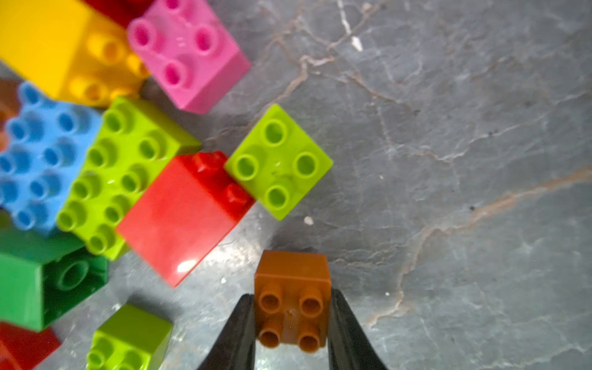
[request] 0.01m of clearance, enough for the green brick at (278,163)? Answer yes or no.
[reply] no
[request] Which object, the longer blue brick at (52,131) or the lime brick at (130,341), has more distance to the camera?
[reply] the lime brick
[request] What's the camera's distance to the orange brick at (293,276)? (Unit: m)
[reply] roughly 0.083m
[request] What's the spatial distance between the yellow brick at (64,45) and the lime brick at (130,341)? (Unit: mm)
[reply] roughly 128mm
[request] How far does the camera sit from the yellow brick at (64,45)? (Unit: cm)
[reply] roughly 7.2cm
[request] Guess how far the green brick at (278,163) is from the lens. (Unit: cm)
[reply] roughly 8.1cm
